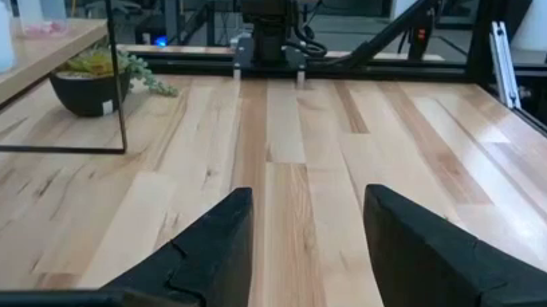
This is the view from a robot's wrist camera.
pixel x=437, y=110 range from camera:
64.8 centimetres
pixel x=412, y=216 distance from pixel x=437, y=110:
60.8 centimetres
viewer distance to pixel x=19, y=14:
35.9 centimetres
pixel x=79, y=228 or pixel x=78, y=93 nearer camera:
pixel x=79, y=228
distance camera to pixel x=428, y=146:
53.5 centimetres
closer to viewer pixel x=208, y=142 vs pixel x=412, y=216:
pixel x=412, y=216
